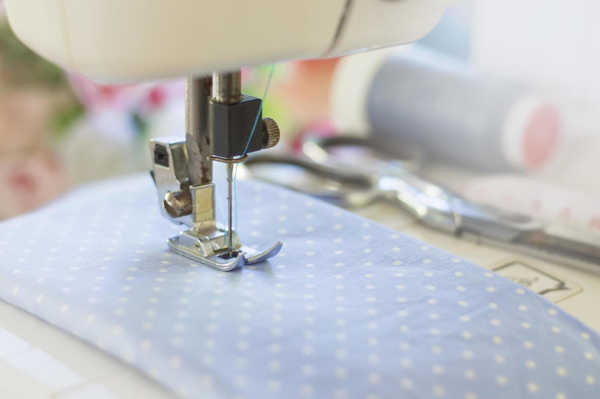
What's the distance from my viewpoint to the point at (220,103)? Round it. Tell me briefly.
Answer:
It's roughly 27 cm from the lens.
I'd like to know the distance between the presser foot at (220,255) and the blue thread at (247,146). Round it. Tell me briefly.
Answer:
About 3 cm, straight-line.
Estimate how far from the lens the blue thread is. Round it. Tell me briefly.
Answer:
27 cm or so.
